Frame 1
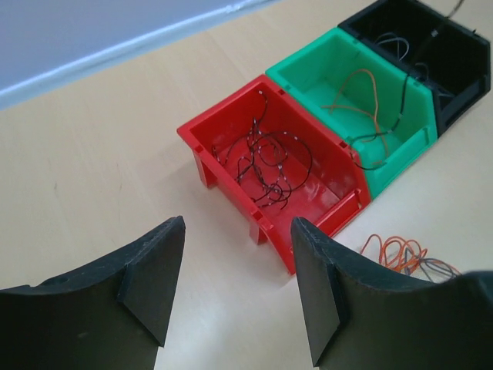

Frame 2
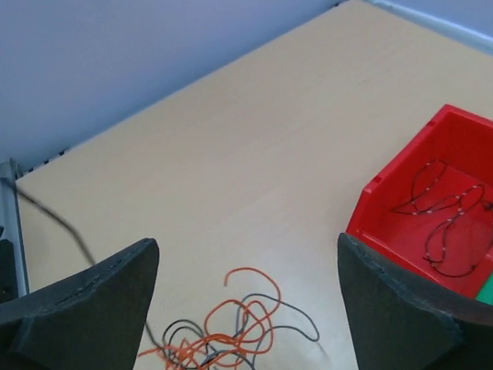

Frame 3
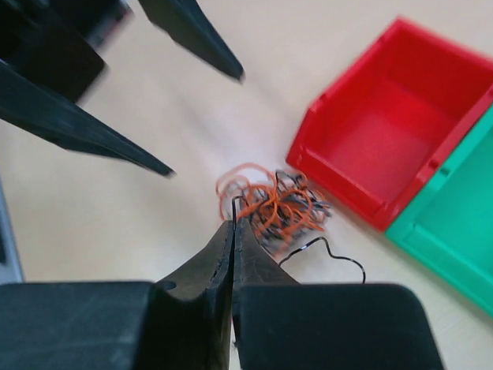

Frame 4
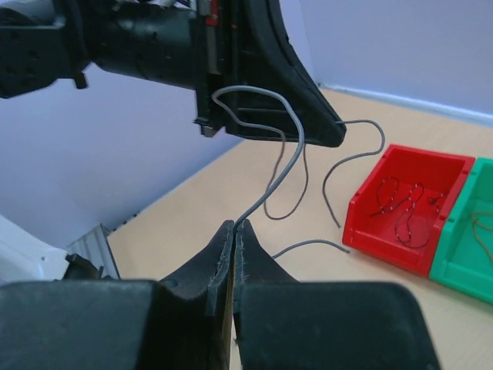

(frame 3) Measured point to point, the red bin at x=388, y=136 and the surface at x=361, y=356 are 358 mm apart.
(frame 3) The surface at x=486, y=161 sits 318 mm from the camera.
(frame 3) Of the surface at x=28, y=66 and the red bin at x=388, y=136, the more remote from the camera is the red bin at x=388, y=136.
